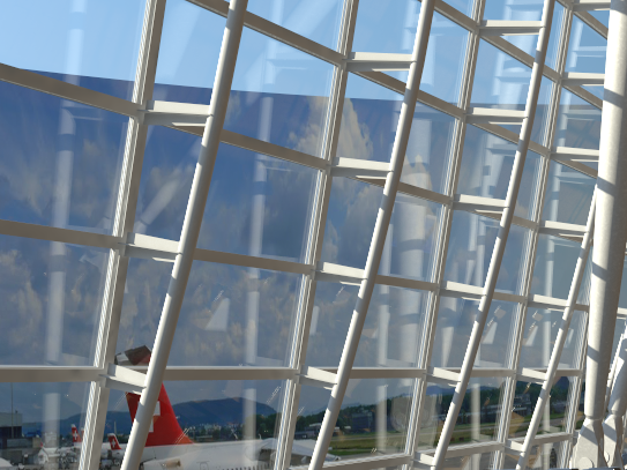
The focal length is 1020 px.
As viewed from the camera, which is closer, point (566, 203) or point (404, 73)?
point (404, 73)

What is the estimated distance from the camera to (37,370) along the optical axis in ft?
26.4

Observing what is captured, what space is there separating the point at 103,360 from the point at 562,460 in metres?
10.8

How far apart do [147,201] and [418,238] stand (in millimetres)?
4582

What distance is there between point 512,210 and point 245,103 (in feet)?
13.7

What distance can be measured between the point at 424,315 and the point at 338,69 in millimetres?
3606

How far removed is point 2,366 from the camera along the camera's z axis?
7.88 metres

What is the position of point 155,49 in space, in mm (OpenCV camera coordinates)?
(-1317, -1549, 8711)

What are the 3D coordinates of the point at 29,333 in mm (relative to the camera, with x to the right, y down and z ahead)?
(-2218, 773, 8056)

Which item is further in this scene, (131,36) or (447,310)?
(447,310)

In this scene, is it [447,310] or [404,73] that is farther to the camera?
[447,310]

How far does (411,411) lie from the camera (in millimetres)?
12898

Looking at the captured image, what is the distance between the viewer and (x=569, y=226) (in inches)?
585

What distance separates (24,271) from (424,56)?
458 cm

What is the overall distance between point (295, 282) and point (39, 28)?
12.9ft

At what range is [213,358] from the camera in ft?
32.1

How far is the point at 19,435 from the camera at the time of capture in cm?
806

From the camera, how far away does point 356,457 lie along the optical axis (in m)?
12.0

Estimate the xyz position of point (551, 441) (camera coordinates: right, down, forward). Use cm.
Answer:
(393, 342, 1649)

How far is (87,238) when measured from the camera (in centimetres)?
832

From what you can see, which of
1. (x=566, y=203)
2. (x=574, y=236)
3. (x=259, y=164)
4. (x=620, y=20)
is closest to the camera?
(x=259, y=164)

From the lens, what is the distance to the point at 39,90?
790 centimetres

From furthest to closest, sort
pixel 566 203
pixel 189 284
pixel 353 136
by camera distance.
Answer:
1. pixel 566 203
2. pixel 353 136
3. pixel 189 284
